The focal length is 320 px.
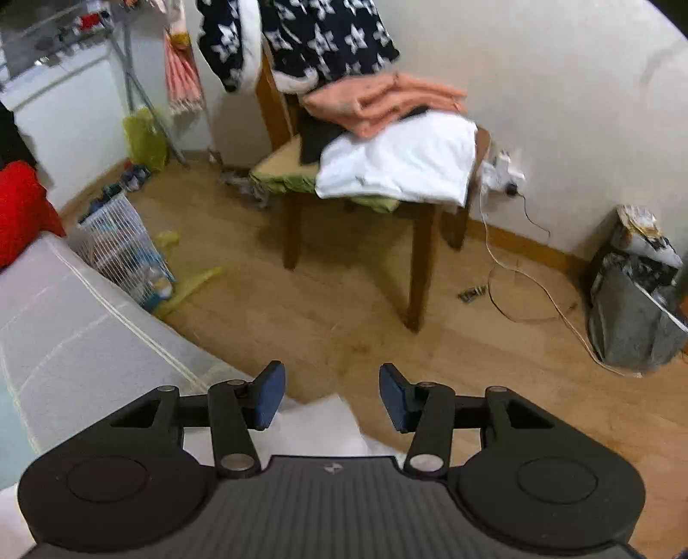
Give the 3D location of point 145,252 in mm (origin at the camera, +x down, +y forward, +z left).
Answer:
(-126, 805, 548)

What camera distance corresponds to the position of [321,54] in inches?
20.74

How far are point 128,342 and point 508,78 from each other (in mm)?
896

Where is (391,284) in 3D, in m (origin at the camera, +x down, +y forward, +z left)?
(-0.034, 0.915, -0.162)

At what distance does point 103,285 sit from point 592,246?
1.165m

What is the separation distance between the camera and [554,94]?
526 mm

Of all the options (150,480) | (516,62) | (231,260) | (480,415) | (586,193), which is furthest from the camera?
(231,260)

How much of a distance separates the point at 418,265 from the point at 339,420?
0.498m

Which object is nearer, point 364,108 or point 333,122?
point 364,108

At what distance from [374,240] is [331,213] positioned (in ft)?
0.721

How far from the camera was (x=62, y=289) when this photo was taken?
0.963 feet

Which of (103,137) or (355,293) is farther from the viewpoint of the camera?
(103,137)

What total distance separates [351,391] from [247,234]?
701 mm

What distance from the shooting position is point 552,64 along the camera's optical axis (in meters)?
0.472

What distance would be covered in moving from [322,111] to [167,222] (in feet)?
3.392

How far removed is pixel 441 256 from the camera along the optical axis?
0.974 m

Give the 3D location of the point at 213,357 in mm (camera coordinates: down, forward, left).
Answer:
(49, 236, 95)

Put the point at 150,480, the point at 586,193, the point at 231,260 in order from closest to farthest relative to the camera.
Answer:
the point at 150,480
the point at 586,193
the point at 231,260

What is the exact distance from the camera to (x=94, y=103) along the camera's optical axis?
140.3 cm

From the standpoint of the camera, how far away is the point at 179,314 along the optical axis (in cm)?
91.0

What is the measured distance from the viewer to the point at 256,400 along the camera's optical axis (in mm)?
89

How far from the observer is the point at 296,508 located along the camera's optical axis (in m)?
0.044
